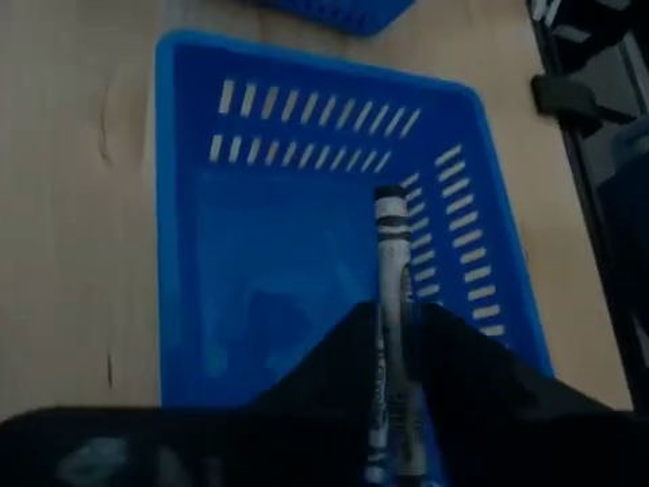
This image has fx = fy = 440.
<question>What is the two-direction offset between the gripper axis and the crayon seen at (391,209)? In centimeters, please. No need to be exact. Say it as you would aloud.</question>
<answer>Left by zero centimetres, up by three centimetres</answer>
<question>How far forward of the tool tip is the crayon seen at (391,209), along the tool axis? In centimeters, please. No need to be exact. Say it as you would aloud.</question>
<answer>One centimetre</answer>
